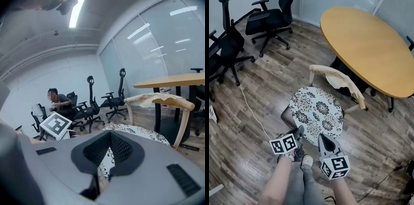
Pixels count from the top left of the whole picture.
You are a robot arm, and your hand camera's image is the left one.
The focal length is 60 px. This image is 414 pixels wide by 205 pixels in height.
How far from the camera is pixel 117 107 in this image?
1464 millimetres

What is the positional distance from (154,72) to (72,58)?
9.649ft

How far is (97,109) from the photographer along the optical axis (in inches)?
50.95

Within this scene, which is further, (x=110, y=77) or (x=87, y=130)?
(x=110, y=77)

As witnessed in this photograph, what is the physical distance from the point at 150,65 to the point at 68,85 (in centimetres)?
262.4

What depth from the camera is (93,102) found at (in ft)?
4.381

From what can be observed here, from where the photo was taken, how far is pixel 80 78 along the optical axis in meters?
2.300

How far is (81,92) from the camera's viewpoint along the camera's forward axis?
2.352 metres

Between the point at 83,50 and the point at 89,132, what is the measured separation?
126.87 inches

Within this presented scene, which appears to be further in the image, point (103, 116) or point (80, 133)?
point (103, 116)

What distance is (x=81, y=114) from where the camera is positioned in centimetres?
121.6

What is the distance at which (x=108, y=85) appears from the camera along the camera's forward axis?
102.54 inches

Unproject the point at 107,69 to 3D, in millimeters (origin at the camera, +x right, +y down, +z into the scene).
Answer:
(177, -1341, 2255)

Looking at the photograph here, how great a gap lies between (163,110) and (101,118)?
1581mm

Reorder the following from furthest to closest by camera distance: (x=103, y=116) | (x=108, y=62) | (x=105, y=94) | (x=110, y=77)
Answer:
(x=105, y=94)
(x=110, y=77)
(x=108, y=62)
(x=103, y=116)

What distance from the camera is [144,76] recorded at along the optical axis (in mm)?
1158

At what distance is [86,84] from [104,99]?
98.0 centimetres

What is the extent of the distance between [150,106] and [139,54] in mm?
1332

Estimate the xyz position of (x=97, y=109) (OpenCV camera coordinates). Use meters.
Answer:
(-0.116, 0.149, 1.287)

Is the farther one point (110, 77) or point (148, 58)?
point (110, 77)

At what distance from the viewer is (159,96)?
0.697 feet

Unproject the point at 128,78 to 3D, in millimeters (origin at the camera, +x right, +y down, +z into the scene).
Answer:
(744, -730, 1586)

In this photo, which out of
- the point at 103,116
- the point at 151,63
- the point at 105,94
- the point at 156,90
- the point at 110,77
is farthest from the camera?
the point at 105,94
